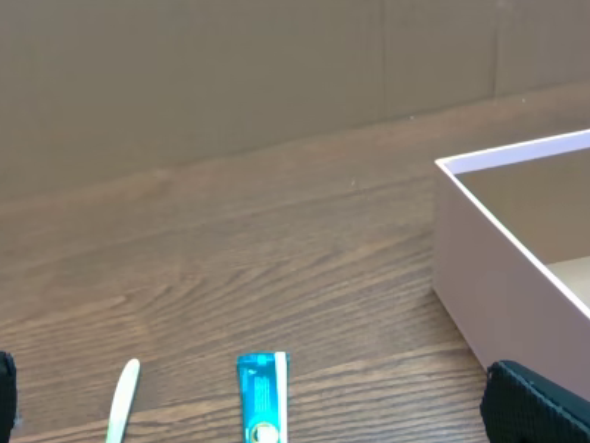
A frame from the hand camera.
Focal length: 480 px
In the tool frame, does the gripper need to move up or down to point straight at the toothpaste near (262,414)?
Down.
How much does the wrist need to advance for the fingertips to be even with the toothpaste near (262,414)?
116 mm forward.
